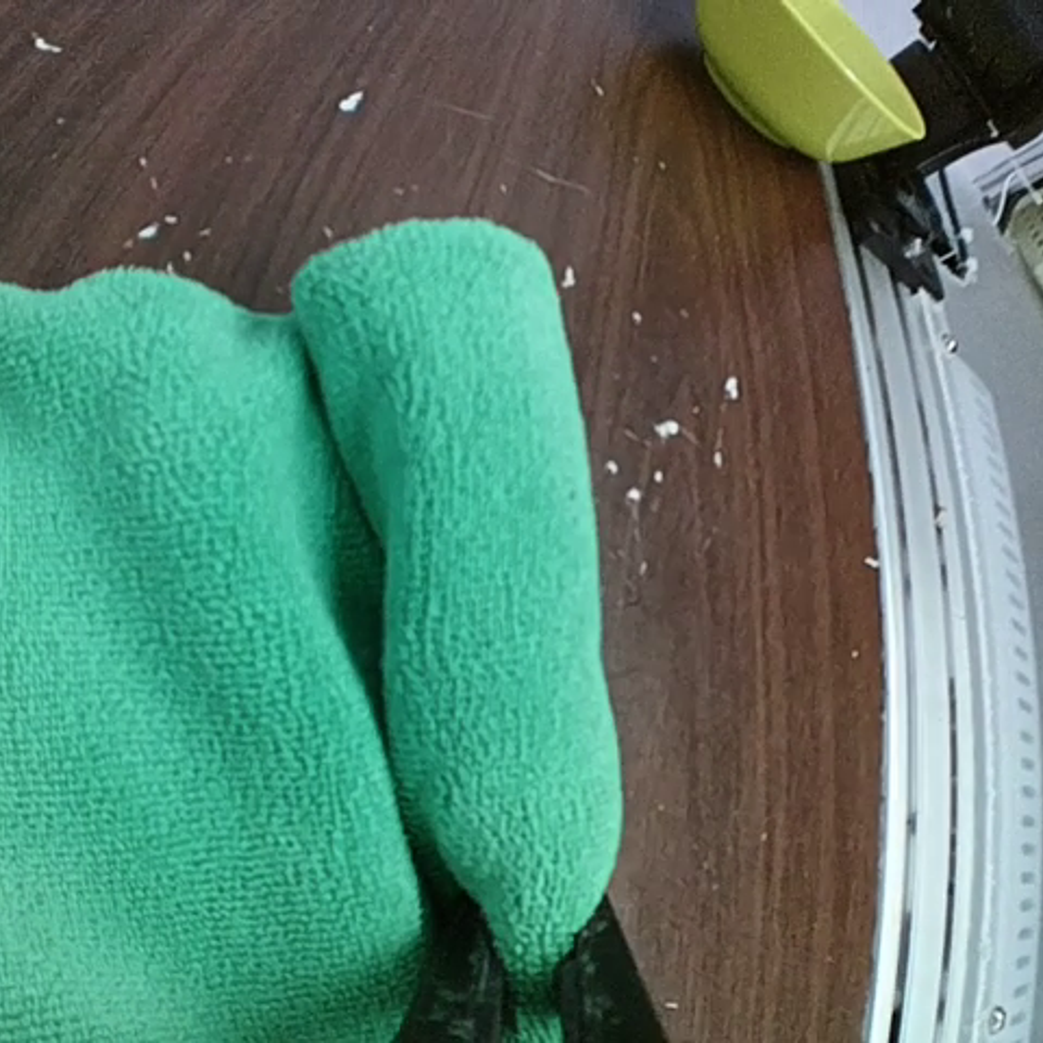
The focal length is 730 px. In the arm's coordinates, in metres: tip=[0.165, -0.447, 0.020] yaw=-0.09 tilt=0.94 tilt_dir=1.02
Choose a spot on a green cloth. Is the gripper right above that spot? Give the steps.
Green cloth: pixel (207, 598)
Spot straight below the gripper: (482, 911)
Offset right in the image: about -0.048 m
Offset up in the image: about 0.036 m
Image right, in the arm's axes = (cos(yaw), sin(yaw)) = (cos(-0.09), sin(-0.09)) = (0.996, -0.090)
Image up, in the arm's axes = (-sin(yaw), cos(yaw)) = (0.090, 0.996)
Move = offset right * image right + offset up * image up = -0.048 * (0.996, -0.090) + 0.036 * (0.090, 0.996) = (-0.045, 0.040) m
Target = tip + move = (0.165, -0.447) + (-0.045, 0.040) = (0.120, -0.407) m
Length of the move = sqrt((-0.045)^2 + 0.040^2) = 0.060 m
Lined up (within 0.02 m)? 0.060 >= 0.02, so no
